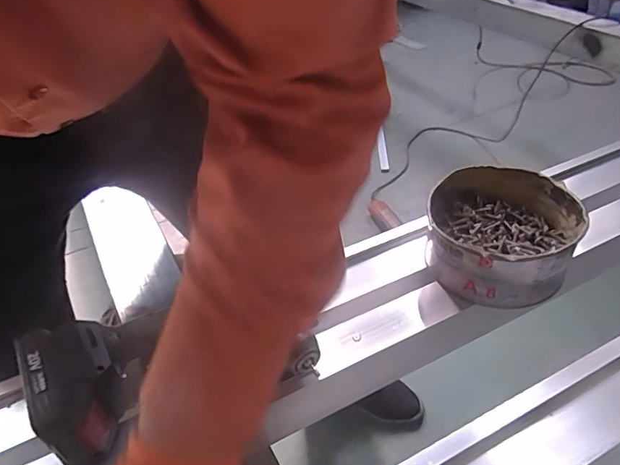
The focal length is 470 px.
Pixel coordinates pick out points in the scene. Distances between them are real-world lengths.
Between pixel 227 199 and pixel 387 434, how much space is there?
900 mm

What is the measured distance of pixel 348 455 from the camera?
3.207ft

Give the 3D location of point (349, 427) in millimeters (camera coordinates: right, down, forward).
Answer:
(86, 426, 1012)

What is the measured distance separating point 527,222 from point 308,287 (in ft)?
1.317

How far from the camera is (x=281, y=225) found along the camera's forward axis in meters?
0.251

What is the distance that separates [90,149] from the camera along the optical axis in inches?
22.16

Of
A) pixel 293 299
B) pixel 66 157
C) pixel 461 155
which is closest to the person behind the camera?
pixel 293 299

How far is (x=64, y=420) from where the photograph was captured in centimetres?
36.3

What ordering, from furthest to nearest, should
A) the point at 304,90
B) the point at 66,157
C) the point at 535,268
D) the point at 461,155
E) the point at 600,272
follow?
the point at 461,155 > the point at 600,272 > the point at 66,157 > the point at 535,268 > the point at 304,90

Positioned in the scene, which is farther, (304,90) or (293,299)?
(293,299)

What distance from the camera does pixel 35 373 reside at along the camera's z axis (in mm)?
383

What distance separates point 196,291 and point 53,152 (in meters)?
0.368

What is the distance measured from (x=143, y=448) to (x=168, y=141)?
16.53 inches

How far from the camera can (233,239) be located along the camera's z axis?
25.5 cm

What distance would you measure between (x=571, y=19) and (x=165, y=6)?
175.4 centimetres

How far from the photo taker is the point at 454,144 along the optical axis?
85.83 inches

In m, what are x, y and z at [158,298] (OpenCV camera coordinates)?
(-0.209, 0.091, 0.660)

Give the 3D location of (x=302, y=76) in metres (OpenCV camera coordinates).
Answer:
(-0.004, -0.076, 0.229)

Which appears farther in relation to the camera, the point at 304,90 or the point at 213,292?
the point at 213,292

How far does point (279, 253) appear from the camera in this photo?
253 mm

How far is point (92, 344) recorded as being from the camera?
0.416 metres

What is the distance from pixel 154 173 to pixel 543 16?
168.5 centimetres
